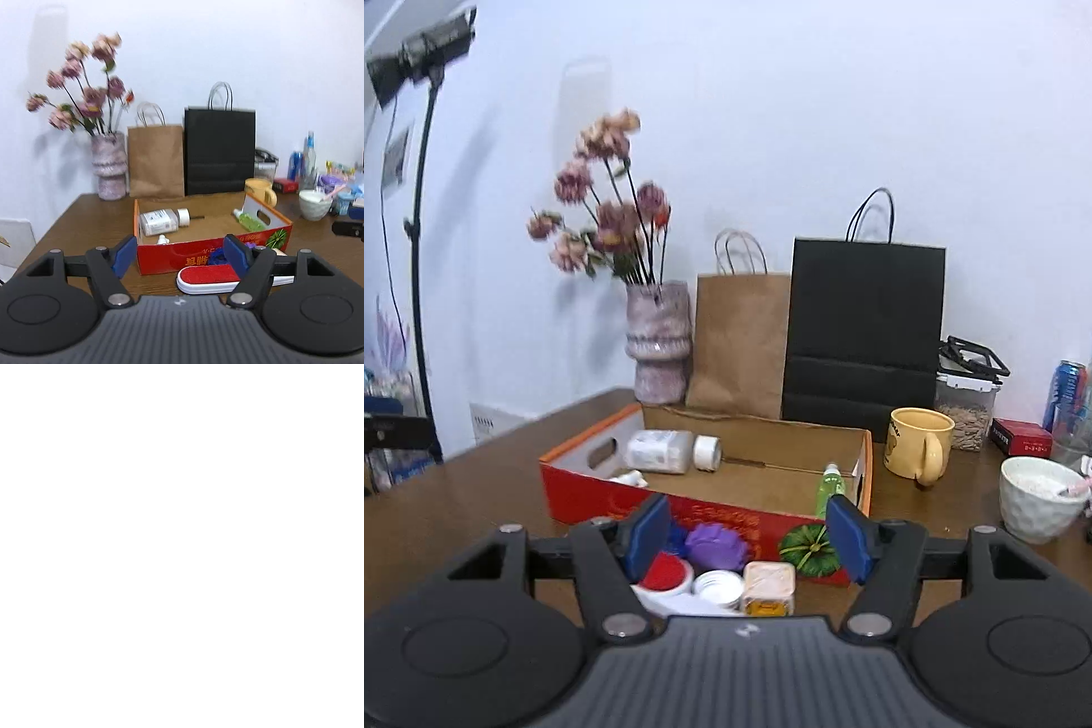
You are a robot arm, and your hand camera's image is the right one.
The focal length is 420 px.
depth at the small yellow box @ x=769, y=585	11 inches.
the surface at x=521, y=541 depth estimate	3 inches.
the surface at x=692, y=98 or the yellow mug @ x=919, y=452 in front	The yellow mug @ x=919, y=452.
